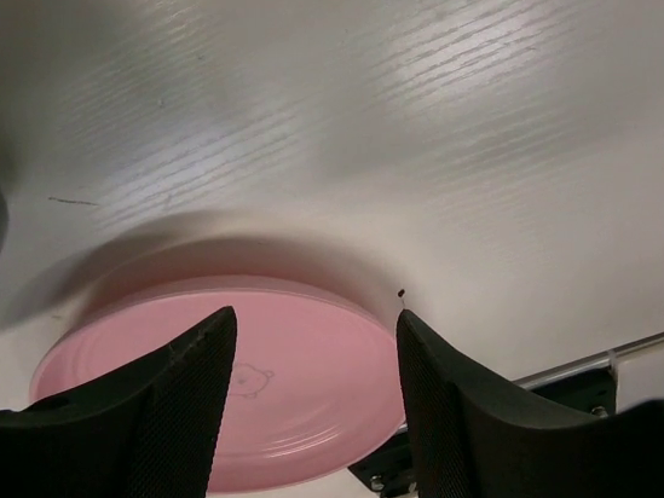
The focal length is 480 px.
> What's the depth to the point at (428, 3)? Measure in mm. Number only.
153
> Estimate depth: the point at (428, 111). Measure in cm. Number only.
17.9
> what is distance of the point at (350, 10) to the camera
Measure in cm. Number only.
15.2
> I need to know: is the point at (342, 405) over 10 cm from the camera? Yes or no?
Yes.
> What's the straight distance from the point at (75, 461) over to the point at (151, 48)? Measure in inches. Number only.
5.2
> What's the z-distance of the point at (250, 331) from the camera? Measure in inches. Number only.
9.6
